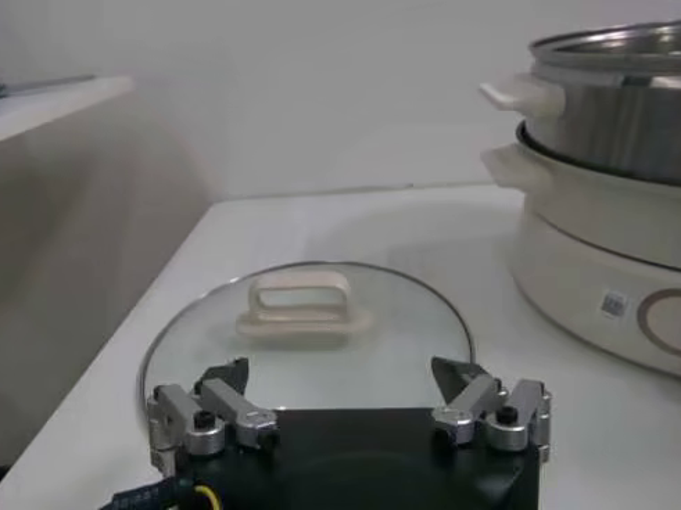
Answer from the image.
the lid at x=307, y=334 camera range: 16 in
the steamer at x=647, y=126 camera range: 11 in
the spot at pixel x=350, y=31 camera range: 25 in
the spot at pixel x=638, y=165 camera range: 12 in
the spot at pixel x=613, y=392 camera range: 13 in
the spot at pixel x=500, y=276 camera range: 19 in
